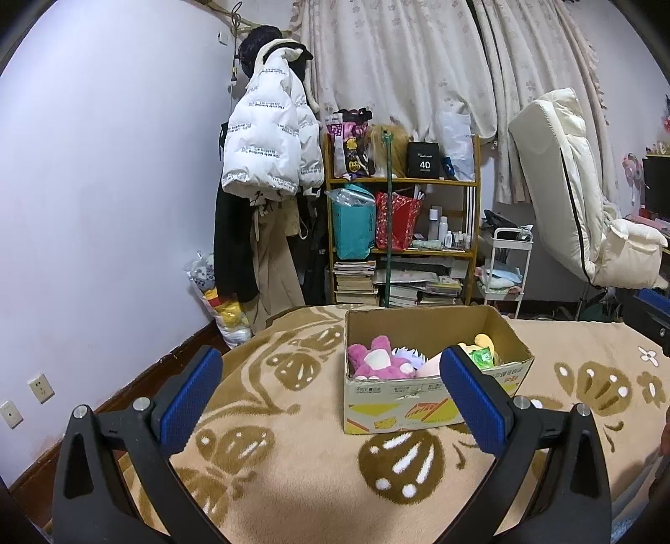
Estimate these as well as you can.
(1) I want to know how far the spot at pixel (412, 462) is from the camera.
Solution: 24.2 cm
(2) i need the depth for the spot at pixel (310, 274)
Solution: 128.7 cm
(3) what depth is the spot at pixel (360, 92) at
Solution: 111.2 cm
